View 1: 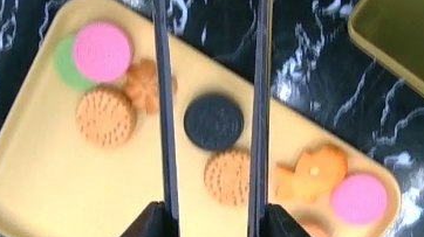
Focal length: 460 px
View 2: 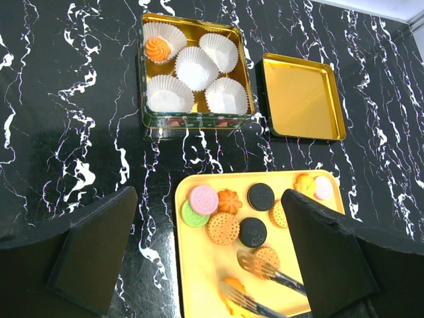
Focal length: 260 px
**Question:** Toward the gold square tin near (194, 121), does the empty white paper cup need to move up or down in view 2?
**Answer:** down

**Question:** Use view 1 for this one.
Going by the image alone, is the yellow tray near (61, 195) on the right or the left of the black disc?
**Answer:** left

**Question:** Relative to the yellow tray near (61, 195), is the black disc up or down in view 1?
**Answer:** up

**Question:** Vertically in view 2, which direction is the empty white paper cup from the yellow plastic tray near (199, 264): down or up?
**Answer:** up

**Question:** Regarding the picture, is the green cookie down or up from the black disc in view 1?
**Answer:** up

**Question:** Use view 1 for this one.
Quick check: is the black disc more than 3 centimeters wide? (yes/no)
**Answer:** yes

